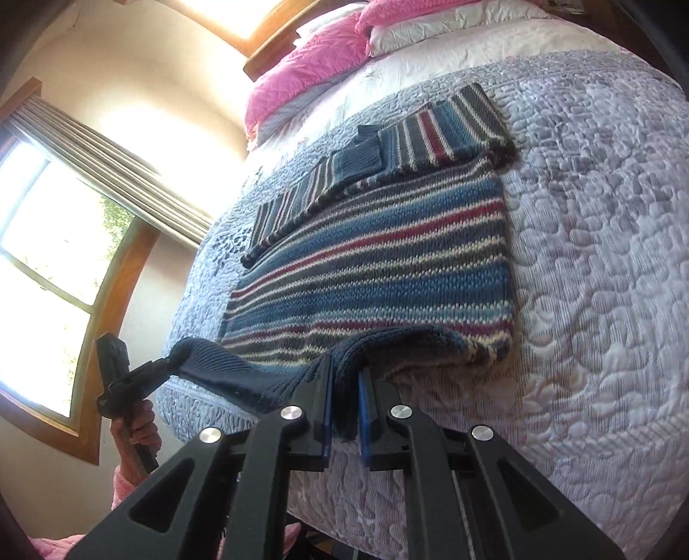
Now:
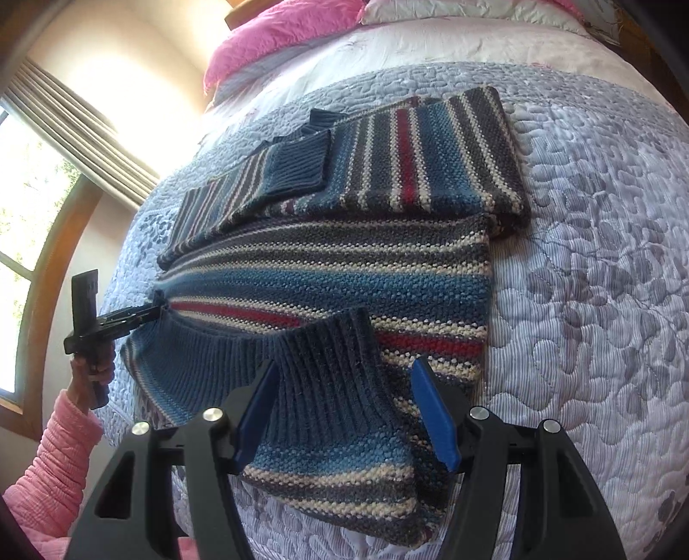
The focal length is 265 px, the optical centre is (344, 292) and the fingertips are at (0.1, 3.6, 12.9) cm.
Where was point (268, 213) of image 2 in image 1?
[347, 192]
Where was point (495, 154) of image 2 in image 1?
[486, 121]
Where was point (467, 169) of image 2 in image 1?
[471, 134]
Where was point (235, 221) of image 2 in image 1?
[321, 203]
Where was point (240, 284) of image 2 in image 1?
[335, 236]
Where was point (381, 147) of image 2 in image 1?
[416, 136]
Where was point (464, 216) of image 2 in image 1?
[475, 156]
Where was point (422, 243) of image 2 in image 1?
[454, 176]
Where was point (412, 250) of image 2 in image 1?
[450, 180]
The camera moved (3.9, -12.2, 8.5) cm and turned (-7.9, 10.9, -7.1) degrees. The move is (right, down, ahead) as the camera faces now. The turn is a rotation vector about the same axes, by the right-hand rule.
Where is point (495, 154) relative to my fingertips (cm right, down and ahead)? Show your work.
In image 1: (486, 121)
Lens distortion: too large to triangulate
Depth ≈ 17.0 cm
Right of the camera ≈ 12.5 cm
Down from the camera ≈ -11.5 cm
From the fingertips = (right, down, depth) - fingertips = (12.5, -11.5, 17.0) - (0.1, 3.6, 12.9) = (12.4, -15.1, 4.1) cm
Between the fingers? no
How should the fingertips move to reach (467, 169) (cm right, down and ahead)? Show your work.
In image 1: (471, 134)
Lens distortion: too large to triangulate
Depth ≈ 18.4 cm
Right of the camera ≈ 10.1 cm
Down from the camera ≈ -10.2 cm
From the fingertips = (right, down, depth) - fingertips = (10.1, -10.2, 18.4) - (0.1, 3.6, 12.9) = (10.0, -13.8, 5.5) cm
Between the fingers? no
